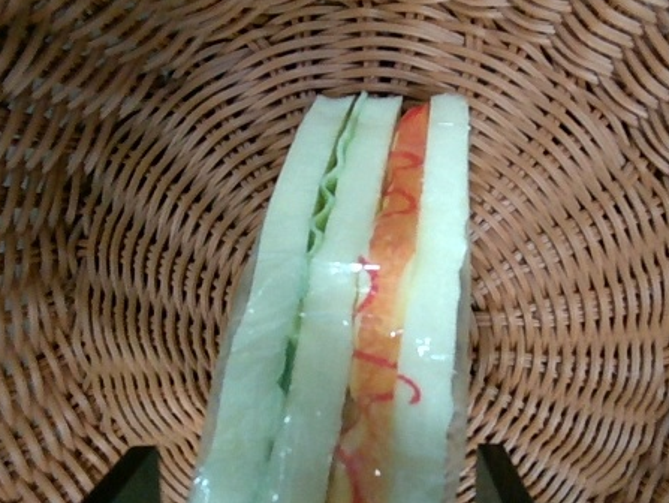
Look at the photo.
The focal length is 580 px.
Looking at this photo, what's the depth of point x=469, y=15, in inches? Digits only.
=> 6.9
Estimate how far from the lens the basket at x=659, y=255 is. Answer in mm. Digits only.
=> 180
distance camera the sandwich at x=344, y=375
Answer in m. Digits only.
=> 0.120
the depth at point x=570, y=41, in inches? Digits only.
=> 6.5
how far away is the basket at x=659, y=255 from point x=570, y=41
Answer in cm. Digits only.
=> 7.5
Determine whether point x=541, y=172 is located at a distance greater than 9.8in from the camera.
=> no
